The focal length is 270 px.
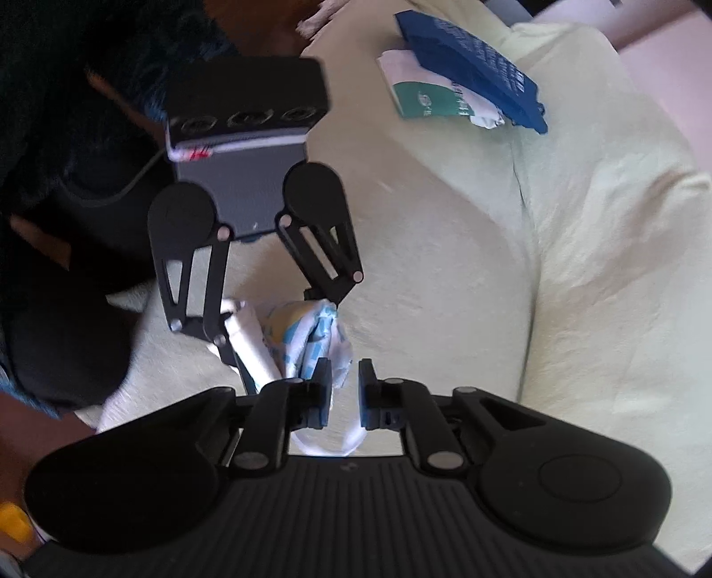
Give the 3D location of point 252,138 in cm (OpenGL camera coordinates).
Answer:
(-5.4, 8.1, -12.8)

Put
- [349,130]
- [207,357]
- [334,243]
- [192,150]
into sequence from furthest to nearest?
[349,130] → [207,357] → [334,243] → [192,150]

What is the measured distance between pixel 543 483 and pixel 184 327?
0.583 ft

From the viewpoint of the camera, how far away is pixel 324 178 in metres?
0.161

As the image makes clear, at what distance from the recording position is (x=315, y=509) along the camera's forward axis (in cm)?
3.9

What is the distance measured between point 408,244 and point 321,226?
0.255 metres

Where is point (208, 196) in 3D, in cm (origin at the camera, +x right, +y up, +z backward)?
(-7.7, 4.9, -12.9)

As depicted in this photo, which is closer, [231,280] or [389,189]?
[231,280]

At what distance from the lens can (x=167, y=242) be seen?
0.122m

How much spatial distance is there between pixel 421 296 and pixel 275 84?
1.146 feet

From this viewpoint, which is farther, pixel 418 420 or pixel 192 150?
pixel 192 150

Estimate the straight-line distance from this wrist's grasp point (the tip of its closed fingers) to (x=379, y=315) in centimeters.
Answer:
24.4

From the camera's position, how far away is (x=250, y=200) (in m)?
0.142

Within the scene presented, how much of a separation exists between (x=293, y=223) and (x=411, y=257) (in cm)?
27.0

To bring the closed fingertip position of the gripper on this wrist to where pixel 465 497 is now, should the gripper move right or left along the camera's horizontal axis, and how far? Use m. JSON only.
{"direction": "right", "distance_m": 0.022}

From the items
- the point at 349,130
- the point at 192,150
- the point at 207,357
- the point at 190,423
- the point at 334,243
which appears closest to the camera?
the point at 190,423

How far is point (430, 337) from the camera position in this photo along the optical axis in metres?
0.402

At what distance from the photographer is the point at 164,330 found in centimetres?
24.6

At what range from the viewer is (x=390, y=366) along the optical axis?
37.0cm

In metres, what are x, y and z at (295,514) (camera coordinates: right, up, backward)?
(-0.011, -0.042, -0.038)

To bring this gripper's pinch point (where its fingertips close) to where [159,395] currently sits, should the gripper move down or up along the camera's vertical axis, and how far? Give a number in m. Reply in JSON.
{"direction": "down", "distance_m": 0.077}

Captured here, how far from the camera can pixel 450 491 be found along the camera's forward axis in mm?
42

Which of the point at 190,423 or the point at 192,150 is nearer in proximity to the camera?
the point at 190,423

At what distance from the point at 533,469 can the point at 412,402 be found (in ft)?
0.150

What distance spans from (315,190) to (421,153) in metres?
0.343

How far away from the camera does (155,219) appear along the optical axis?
0.118 meters

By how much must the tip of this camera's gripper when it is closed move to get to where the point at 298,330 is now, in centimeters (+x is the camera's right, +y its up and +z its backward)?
(-3.2, 1.2, -2.6)
